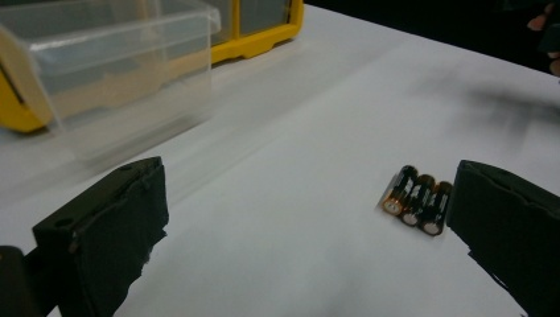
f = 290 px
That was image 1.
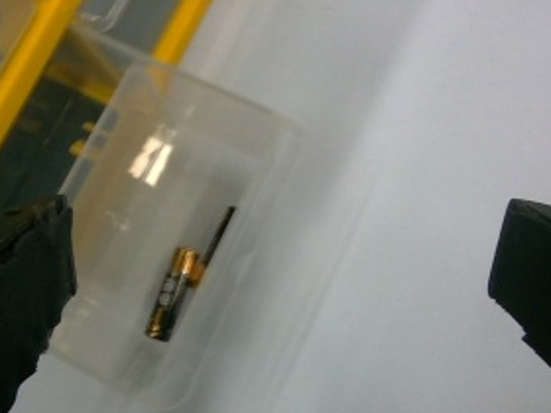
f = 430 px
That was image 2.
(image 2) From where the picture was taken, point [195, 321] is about fifteen centimetres away.
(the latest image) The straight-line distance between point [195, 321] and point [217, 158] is thirteen centimetres.
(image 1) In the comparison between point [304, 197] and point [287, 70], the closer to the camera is point [304, 197].
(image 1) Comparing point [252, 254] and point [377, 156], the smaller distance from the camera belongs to point [252, 254].
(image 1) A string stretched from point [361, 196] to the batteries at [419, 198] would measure four centimetres.
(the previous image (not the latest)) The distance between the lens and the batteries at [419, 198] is twenty centimetres.
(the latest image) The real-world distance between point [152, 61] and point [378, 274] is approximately seventeen centimetres.
